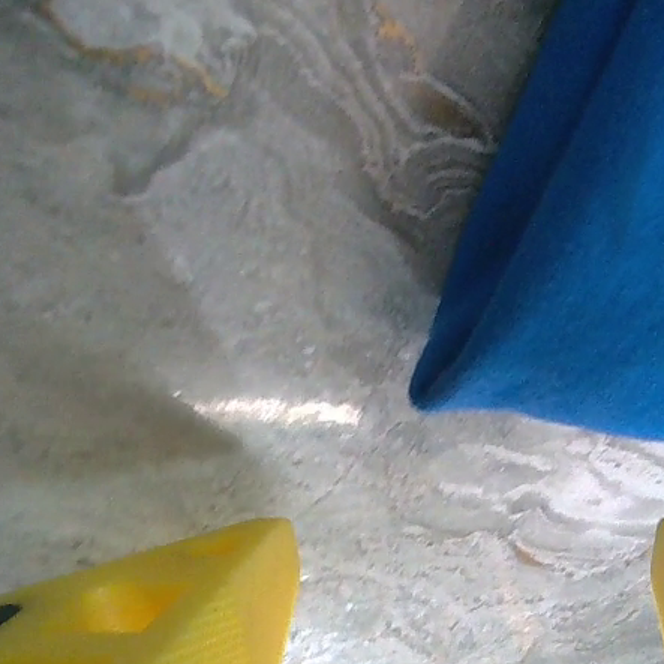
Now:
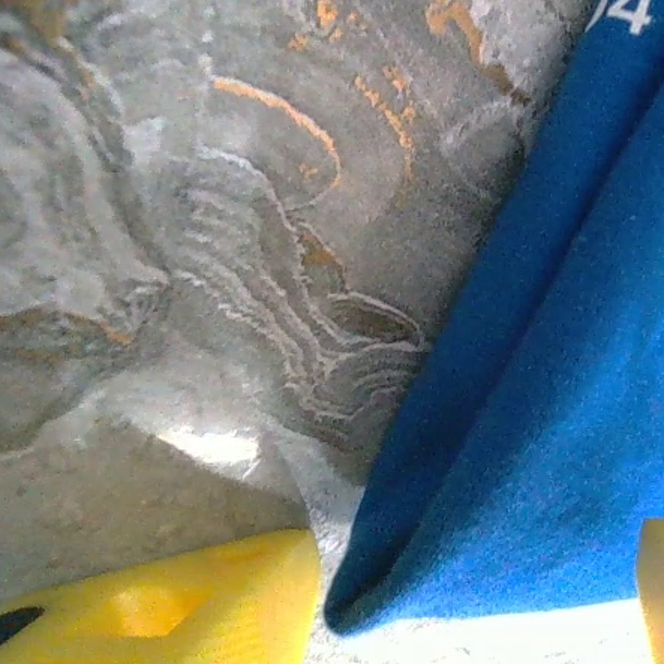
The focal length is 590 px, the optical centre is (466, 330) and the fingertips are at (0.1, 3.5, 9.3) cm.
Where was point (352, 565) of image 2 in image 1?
[428, 361]
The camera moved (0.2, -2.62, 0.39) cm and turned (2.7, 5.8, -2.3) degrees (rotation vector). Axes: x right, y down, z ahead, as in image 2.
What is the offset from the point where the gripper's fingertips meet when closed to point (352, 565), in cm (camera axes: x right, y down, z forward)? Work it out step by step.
Same point in image 1: (428, 361)
Lens distortion: small
Without the rotation = (428, 361) rotated by (-2.7, -5.8, 2.3) degrees = (365, 387)
Parallax in y = 387 − 565 = -178 px
Pixels from centre = 387 − 330 = 57 px
Depth = (focal length × move down − pixels from centre × move ahead) / parallax = (590 × (-2.62) − 57 × 0.39) / (-178) = (-1545.8 − 22.23) / (-178) = -1568.03 / (-178) = 8.8 cm
Right of the camera = (x − centre x) × depth / focal length = (352 − 466) × 8.8 / 590 = -1.7 cm
Down from the camera = (y − centre y) × depth / focal length = (565 − 330) × 8.8 / 590 = 3.5 cm
Offset = (right, down, depth) − fingertips = (-1.7, 3.5, 8.8) − (0.1, 3.5, 9.3) = (-1.8, 0.0, -0.5) cm
If I closed now, would that point be between the fingertips? yes
